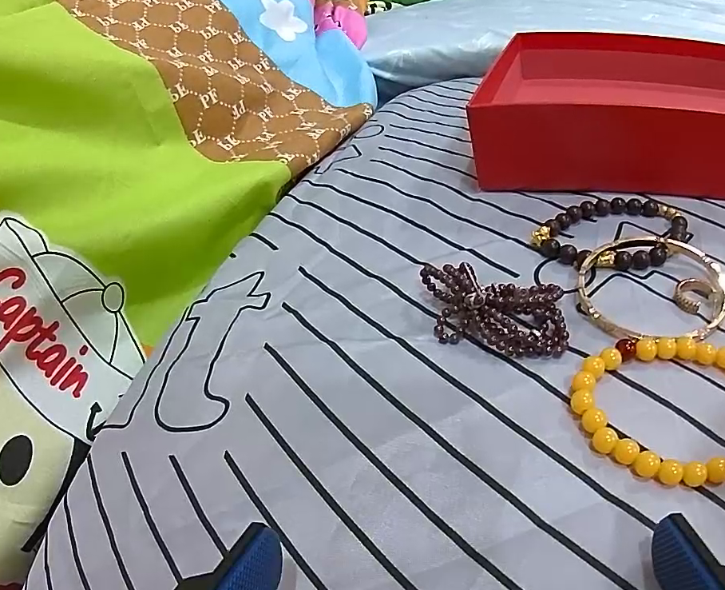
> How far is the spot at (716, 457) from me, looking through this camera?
0.106 m
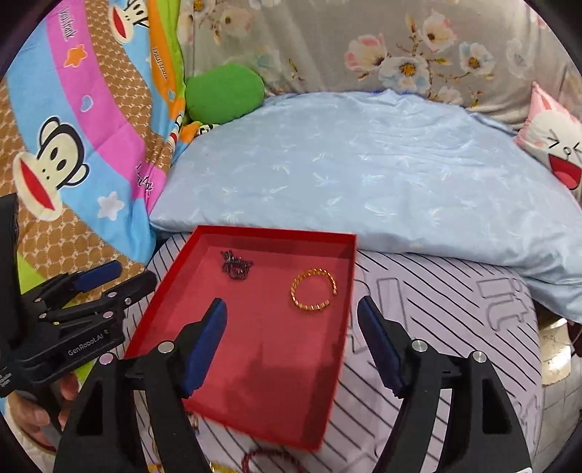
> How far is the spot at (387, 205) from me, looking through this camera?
0.321 m
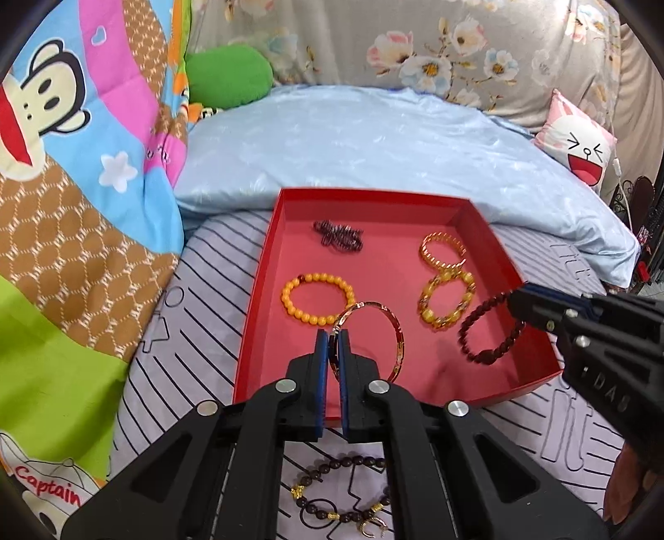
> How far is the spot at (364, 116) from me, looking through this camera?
0.569 m
